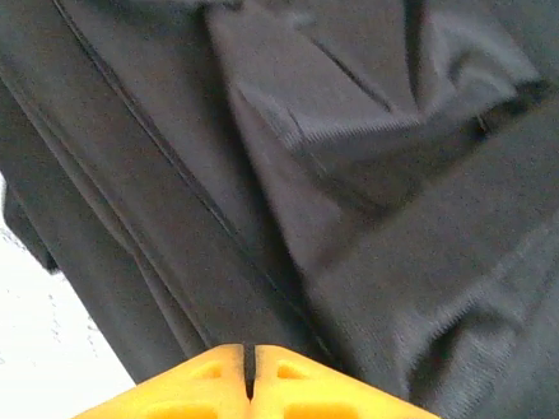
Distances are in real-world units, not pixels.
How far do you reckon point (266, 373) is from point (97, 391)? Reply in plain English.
That's roughly 17.5 centimeters.
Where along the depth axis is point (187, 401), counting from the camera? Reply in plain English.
7.2 centimeters.
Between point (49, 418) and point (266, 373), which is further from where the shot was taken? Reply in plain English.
Point (49, 418) is the more distant one.
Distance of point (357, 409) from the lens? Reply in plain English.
Roughly 7.1 centimeters.
